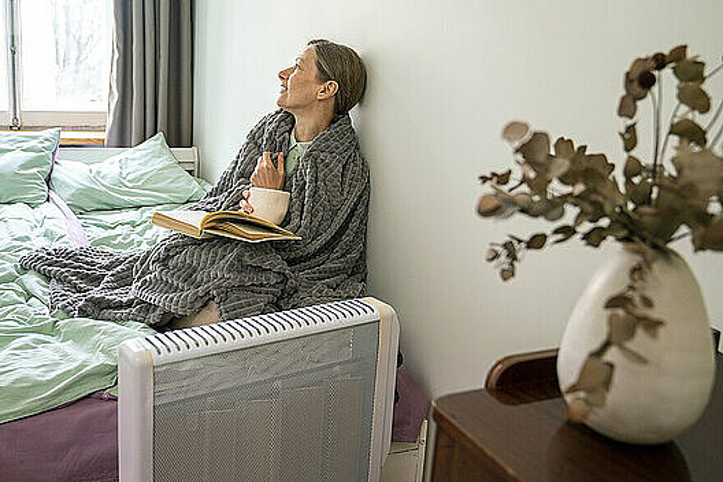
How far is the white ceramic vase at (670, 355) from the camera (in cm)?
70.8
